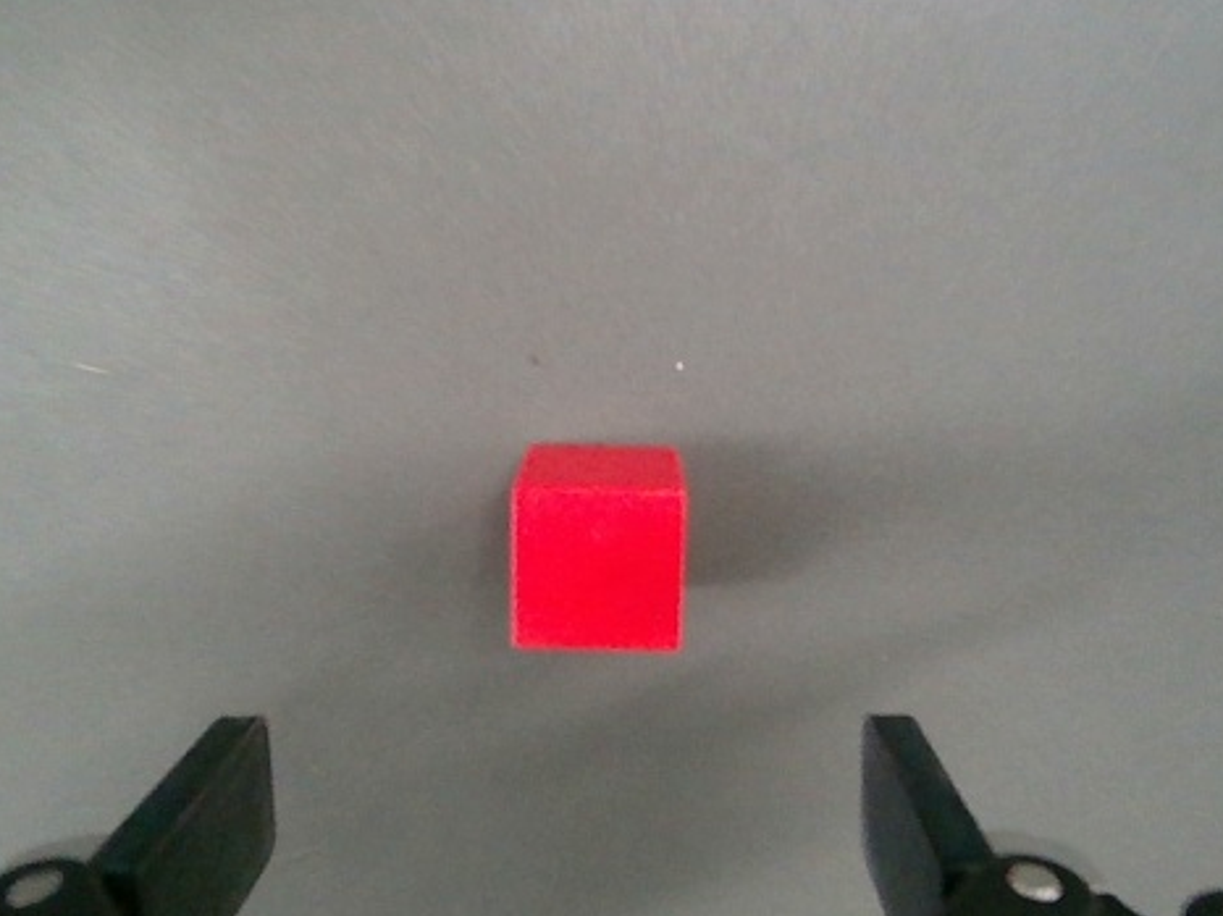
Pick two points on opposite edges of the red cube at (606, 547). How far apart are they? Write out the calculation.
Actual span ≈ 3.3 cm
Edges: (513, 545), (683, 550)
Apparent span = √((683 − 513)² + (550 − 545)²) = 170 px
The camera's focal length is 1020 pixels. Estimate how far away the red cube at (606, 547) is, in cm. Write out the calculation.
Distance = focal length × actual span / apparent span = 1020 × 3.3 / 170 = 19.8 cm
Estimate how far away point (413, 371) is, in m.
0.234
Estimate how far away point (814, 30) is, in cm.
22.1
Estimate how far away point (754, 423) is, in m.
0.236
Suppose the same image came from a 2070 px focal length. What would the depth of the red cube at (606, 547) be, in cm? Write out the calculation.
Distance = focal length × actual span / apparent span = 2070 × 3.3 / 170 = 40.2 cm
